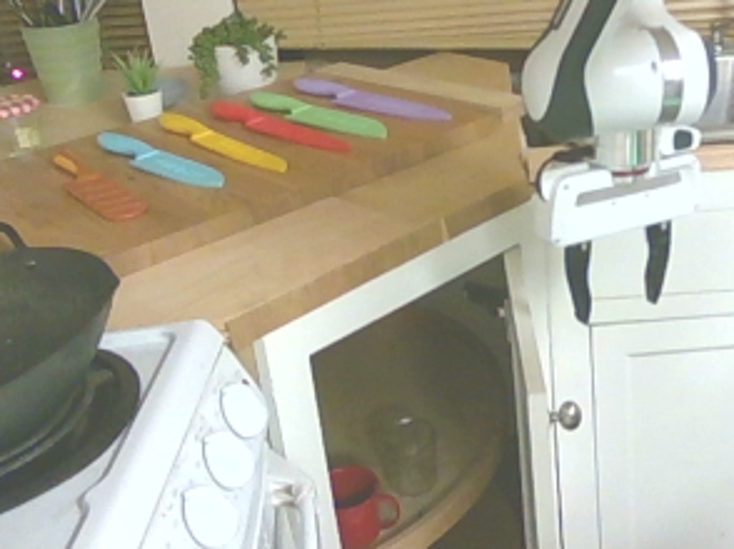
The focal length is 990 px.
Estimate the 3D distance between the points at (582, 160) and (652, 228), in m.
0.13
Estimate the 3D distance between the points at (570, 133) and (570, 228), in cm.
15.1
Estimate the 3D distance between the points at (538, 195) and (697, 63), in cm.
21.9
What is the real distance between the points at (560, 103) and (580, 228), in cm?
19.1
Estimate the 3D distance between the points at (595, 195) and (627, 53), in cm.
18.9
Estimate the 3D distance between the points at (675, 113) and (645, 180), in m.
0.16
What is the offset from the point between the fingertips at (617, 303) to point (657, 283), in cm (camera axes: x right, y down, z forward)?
4.5, -2.1, 0.8
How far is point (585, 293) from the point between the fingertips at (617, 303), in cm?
6.0
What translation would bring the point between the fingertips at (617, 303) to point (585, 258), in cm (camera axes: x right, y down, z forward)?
-4.0, -5.3, -5.5
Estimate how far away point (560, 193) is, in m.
0.99
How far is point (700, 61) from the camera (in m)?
0.89
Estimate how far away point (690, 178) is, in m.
1.07
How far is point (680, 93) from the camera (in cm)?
88.6
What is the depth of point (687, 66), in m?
0.88
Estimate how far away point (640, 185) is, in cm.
104.2
